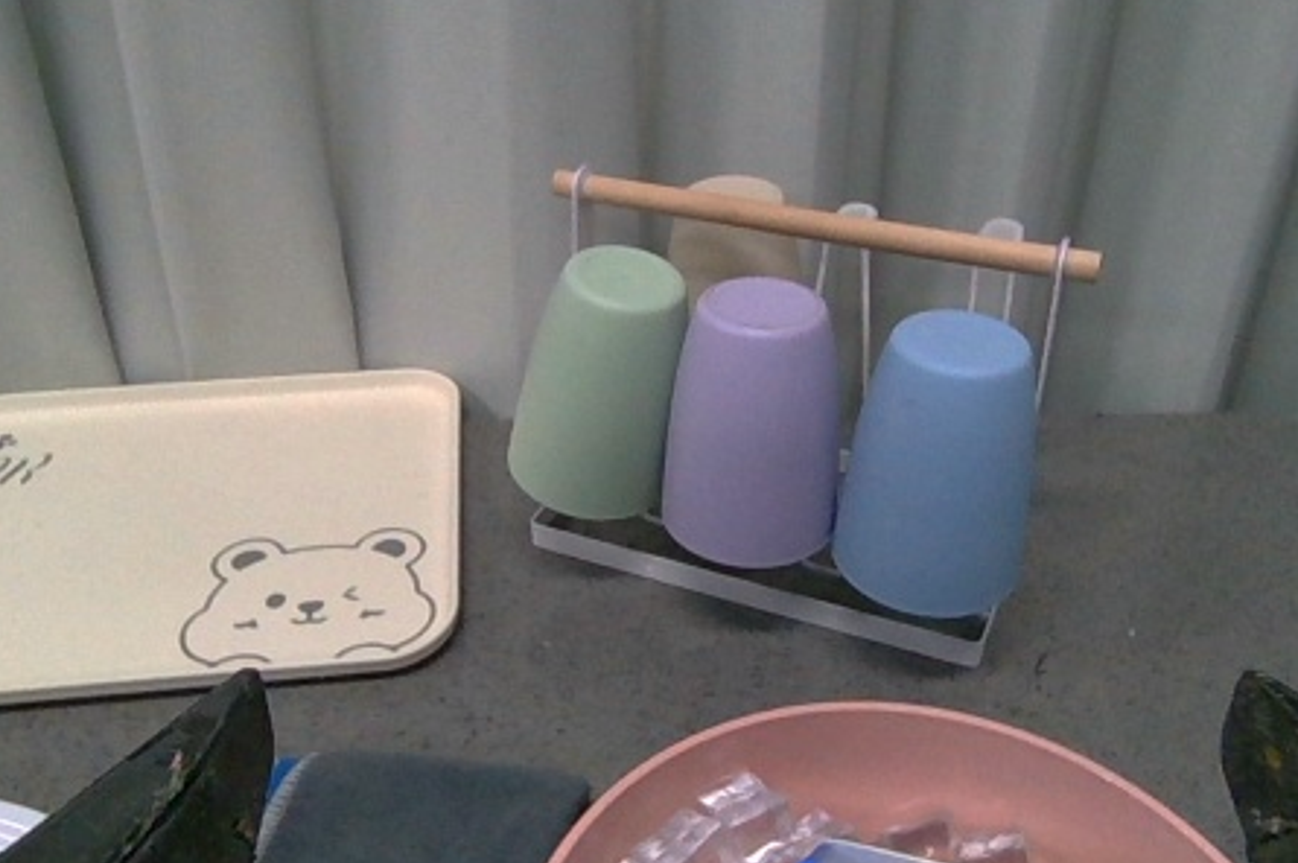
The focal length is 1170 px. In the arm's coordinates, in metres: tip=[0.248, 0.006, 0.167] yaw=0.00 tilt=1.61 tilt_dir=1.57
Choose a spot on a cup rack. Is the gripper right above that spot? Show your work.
Cup rack: at (867, 228)
Where the gripper would land: below the picture
Gap right in the picture ≈ 0.093 m
Gap up in the picture ≈ 0.407 m
Picture right, in the arm's axes = (cos(yaw), sin(yaw)) = (cos(0.00), sin(0.00)) = (1.000, 0.000)
Picture up, in the arm's axes = (-sin(yaw), cos(yaw)) = (0.000, 1.000)
Move = gap right · picture right + gap up · picture up = 0.093 · (1.000, 0.000) + 0.407 · (0.000, 1.000) = (0.093, 0.407) m
Target = tip + move = (0.248, 0.006) + (0.093, 0.407) = (0.341, 0.413) m
Length of the move = √(0.093² + 0.407²) = 0.417 m
Lined up (within 0.02 m)? 0.417 ≥ 0.02, so no
